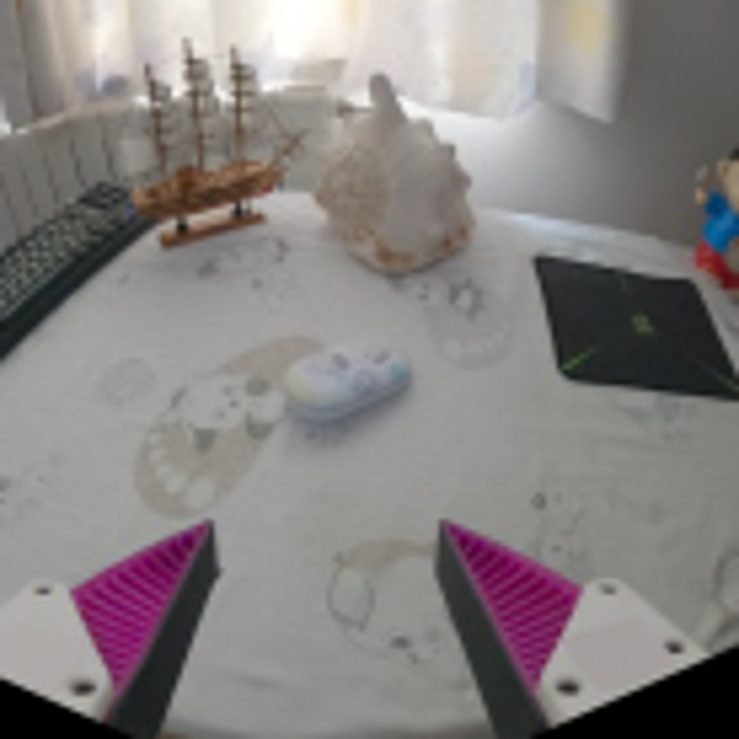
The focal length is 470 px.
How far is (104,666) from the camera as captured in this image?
66 mm

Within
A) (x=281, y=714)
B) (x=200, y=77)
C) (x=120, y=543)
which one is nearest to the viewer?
(x=281, y=714)

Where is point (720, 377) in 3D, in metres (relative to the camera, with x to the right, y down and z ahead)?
(0.388, 0.013, 0.404)

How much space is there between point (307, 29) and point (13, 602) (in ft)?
2.736

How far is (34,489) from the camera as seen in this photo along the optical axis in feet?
0.894

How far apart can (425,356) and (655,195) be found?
75.6 cm

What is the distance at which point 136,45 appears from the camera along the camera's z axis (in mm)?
571

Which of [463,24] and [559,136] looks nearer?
[463,24]

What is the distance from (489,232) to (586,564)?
0.419 meters

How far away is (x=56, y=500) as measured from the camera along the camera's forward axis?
271 mm

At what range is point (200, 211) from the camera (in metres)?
0.487

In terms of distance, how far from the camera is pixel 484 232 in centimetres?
56.3

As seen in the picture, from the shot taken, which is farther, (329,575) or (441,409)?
(441,409)

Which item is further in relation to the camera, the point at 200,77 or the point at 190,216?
the point at 190,216

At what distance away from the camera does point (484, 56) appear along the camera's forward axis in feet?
1.767

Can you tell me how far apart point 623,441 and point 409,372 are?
19.3 centimetres

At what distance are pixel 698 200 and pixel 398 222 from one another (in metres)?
0.456

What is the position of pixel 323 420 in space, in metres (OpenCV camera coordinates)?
(-0.033, 0.037, 0.338)

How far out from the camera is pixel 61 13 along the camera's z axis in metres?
0.484

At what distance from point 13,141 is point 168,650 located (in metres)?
1.049

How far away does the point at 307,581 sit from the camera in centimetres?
26.2

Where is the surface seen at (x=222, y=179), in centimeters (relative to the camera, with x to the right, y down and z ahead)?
(-16.5, -21.6, 48.3)

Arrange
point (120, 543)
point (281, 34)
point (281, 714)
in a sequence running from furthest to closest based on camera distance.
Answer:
point (281, 34)
point (120, 543)
point (281, 714)
